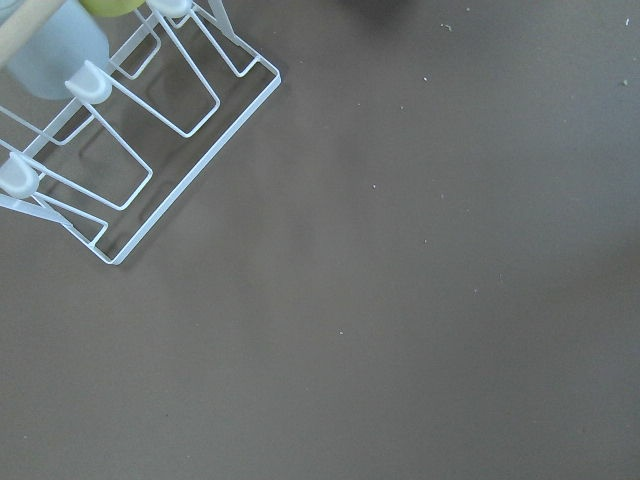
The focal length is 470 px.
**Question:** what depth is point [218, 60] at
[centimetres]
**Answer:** 43.0 cm

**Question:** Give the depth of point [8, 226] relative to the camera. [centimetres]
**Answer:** 41.7 cm

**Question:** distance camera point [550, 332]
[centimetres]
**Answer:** 39.5 cm

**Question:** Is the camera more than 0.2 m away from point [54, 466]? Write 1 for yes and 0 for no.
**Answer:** 1

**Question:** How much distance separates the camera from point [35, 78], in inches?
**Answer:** 12.7 in

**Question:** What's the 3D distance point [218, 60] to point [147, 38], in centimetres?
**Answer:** 7.1 cm

